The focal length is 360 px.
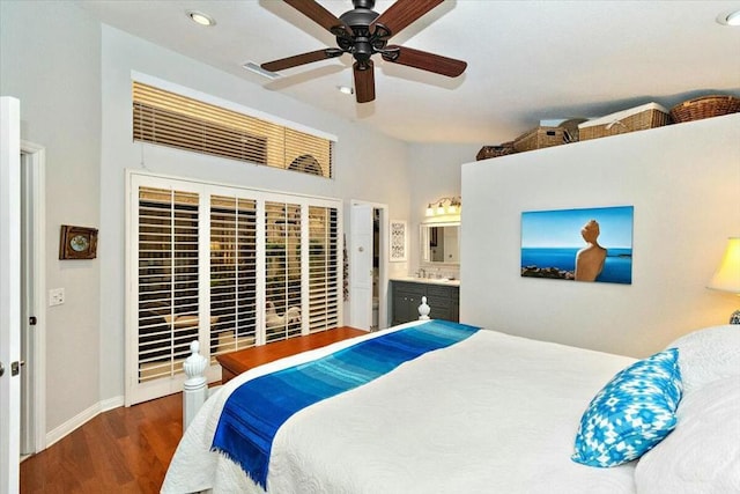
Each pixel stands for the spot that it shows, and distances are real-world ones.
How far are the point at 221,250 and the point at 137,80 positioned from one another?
5.36 ft

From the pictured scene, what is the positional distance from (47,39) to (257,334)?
9.63 feet

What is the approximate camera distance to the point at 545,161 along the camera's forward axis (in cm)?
361

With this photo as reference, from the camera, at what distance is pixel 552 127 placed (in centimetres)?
379

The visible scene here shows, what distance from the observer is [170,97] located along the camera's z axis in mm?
3363

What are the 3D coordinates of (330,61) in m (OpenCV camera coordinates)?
(-0.35, -1.61, 3.15)

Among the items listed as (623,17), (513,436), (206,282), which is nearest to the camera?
(513,436)

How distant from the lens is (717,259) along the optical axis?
106 inches

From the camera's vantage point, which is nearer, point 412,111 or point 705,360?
point 705,360

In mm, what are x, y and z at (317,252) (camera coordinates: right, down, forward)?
(-669, 74, 4609)

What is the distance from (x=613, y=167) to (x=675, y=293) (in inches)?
45.2

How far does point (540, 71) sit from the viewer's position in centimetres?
293

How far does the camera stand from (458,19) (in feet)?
7.70

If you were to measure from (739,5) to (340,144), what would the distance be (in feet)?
12.4

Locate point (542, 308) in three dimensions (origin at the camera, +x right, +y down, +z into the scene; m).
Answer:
(1.73, 0.61, 3.64)

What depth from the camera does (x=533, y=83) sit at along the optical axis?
3.15 metres

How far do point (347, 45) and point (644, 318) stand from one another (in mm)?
3144

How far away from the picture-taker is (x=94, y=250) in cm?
283

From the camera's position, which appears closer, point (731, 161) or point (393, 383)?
point (393, 383)

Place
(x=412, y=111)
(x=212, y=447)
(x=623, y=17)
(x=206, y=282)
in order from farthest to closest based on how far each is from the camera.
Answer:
(x=412, y=111)
(x=206, y=282)
(x=623, y=17)
(x=212, y=447)

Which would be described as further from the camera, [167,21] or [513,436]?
[167,21]

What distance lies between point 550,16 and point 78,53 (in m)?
3.31

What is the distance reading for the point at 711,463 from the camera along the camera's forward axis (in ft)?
2.54
